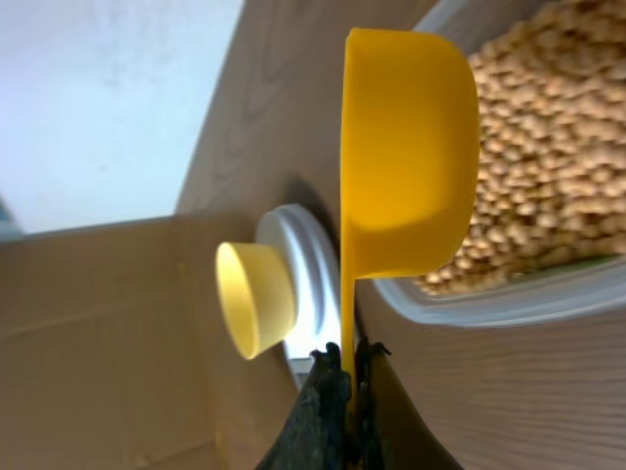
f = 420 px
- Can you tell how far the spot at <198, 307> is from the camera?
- about 108.4 centimetres
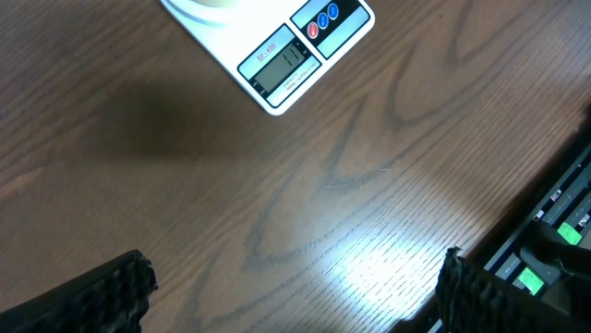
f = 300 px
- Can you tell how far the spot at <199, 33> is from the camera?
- about 28.9 centimetres
